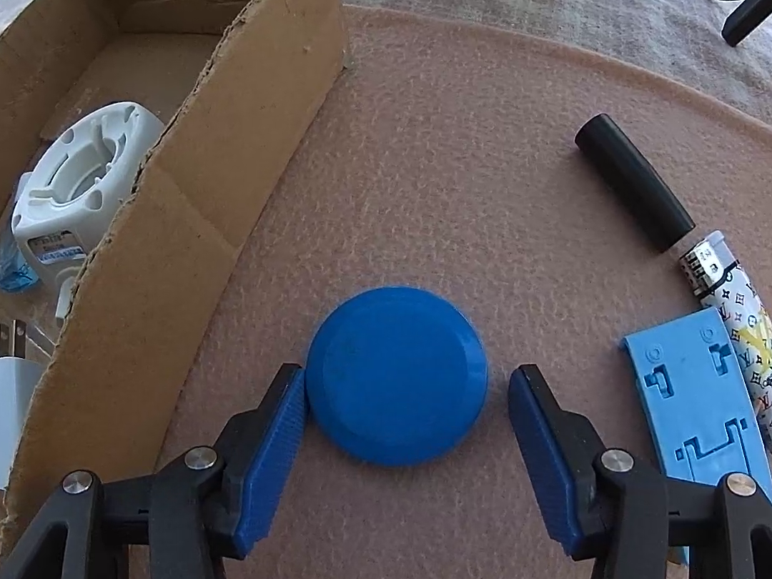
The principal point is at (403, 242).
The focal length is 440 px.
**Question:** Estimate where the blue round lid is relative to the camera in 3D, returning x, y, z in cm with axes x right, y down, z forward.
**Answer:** -0.3, 2.9, 11.5

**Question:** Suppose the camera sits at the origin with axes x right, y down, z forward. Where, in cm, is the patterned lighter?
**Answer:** 10.5, 0.8, 12.1

